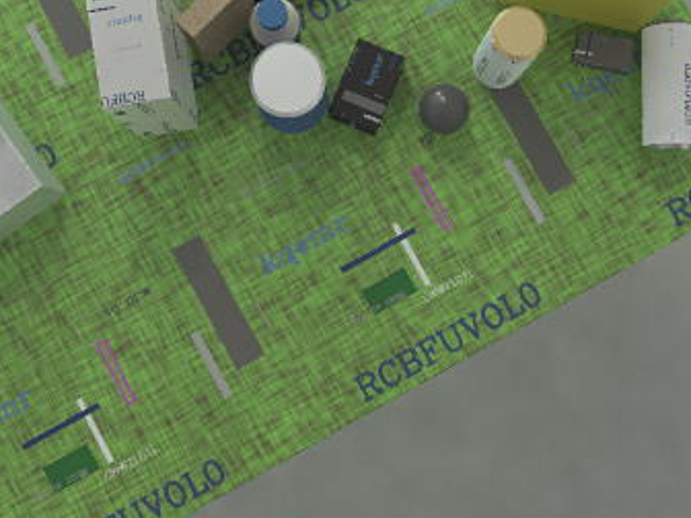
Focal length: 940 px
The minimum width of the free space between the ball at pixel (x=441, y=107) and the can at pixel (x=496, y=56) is 3 centimetres.
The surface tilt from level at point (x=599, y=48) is 0°.
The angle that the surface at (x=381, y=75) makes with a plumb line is 90°.
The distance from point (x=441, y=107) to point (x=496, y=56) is 9 centimetres.
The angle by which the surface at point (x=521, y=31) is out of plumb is 90°.
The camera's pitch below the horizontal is 89°.
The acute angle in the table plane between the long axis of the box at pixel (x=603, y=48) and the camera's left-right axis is 12°.
